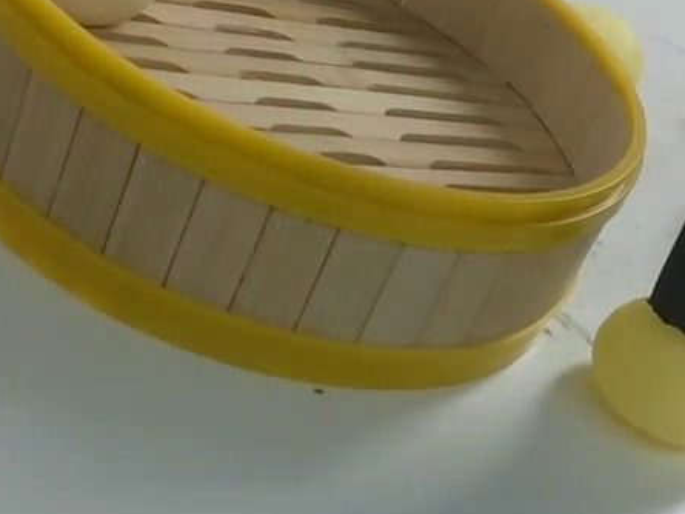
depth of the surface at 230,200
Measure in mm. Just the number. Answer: 355
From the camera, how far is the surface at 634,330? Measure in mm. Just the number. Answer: 426
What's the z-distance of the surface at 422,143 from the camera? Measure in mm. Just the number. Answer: 464
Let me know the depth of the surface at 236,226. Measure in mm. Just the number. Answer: 359
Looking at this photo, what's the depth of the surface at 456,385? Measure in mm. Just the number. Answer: 416
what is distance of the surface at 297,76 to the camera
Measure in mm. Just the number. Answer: 468
